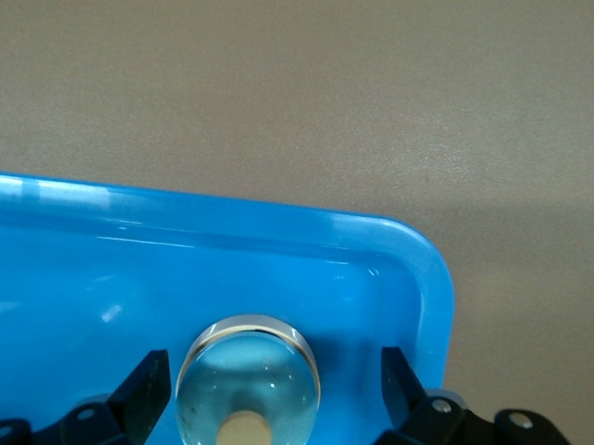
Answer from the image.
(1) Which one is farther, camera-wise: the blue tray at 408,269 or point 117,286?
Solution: point 117,286
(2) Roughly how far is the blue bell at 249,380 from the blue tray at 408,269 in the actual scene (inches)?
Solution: 2.9 inches
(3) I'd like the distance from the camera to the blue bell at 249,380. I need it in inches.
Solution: 5.3 inches
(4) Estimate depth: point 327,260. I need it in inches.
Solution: 6.6 inches
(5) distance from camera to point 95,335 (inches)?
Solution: 6.5 inches
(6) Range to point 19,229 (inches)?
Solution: 6.2 inches
